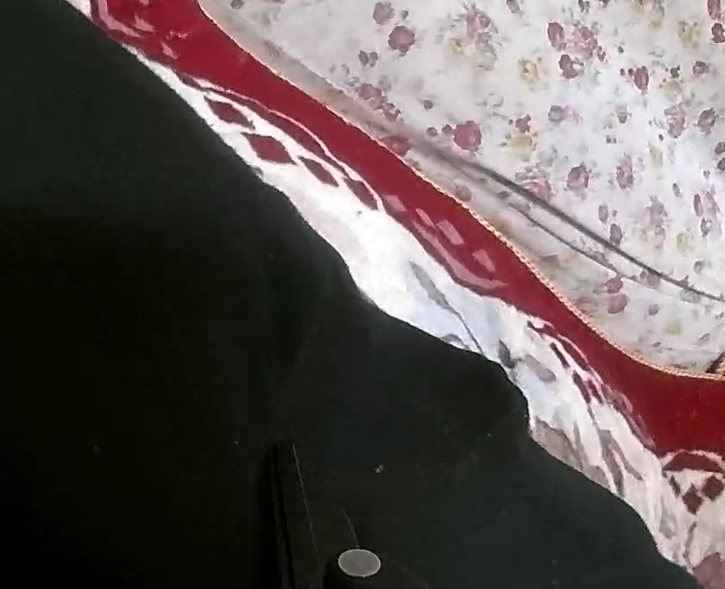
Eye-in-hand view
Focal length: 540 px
Relative to the camera, is the flowered quilt at pixel <554, 50> farther off than the spot at pixel <642, 390>? (Use null if it's out of view.) Answer: No.
Not the pixel distance, the real one: how far is the spot at pixel <445, 267> from the spot at pixel <633, 91>? Round it. Spell it out. Answer: Thirty-two centimetres.
